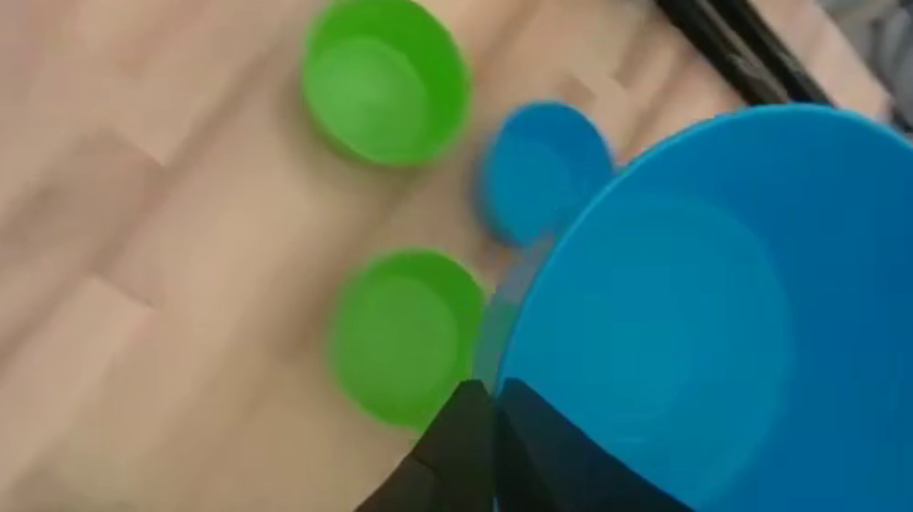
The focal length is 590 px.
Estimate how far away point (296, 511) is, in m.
0.390
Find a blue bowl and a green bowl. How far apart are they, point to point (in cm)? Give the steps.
Blue bowl: pixel (549, 166), depth ≈ 49.0 cm
Green bowl: pixel (387, 71), depth ≈ 43.5 cm
Offset across the image ≈ 14.2 cm
Depth offset = 49.0 − 43.5 = 5.5 cm
Distance = √(offset across the image² + depth offset²) = √(14.2² + 5.5²) = 15.2 cm
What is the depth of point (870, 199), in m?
0.131
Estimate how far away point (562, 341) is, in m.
0.138
